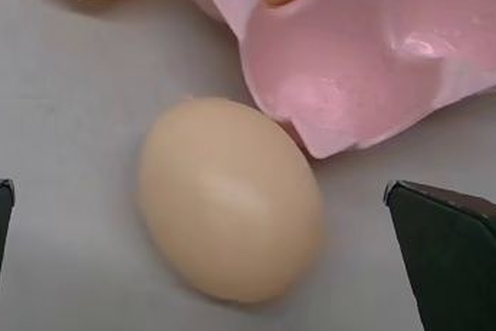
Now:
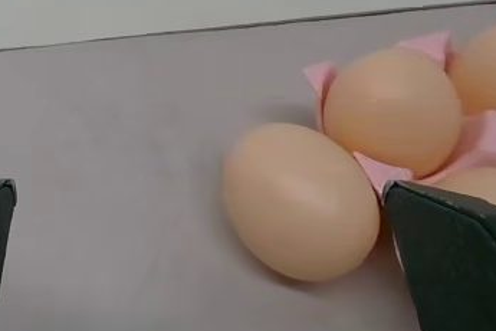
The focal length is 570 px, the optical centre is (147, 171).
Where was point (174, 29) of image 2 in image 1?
out of view
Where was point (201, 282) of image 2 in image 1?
[7, 6]
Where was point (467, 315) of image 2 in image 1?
on the gripper
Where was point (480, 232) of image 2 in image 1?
on the gripper
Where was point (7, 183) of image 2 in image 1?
on the gripper
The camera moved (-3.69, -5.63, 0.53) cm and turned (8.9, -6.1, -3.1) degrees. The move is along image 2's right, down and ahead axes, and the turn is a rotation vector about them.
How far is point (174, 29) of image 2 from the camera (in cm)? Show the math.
Match in image 1: out of view, so can't triangulate
Estimated depth ≈ 23.9 cm
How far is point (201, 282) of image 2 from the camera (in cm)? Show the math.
Match in image 1: (7, 6)
Lens distortion: small
With the camera's turn undone = (7, 6) rotated by (-8.9, 6.1, 3.1) degrees = (80, 95)
Disparity in y = 95 - 282 = -187 px
Pixels from centre = 95 - 171 = -76 px
Depth = (focal length * move down - pixels from centre * move ahead) / disparity = (570 * (-5.63) - (-76) * 0.53) / (-187) = (-3209.1 - (-40.28)) / (-187) = -3168.82 / (-187) = 16.9 cm
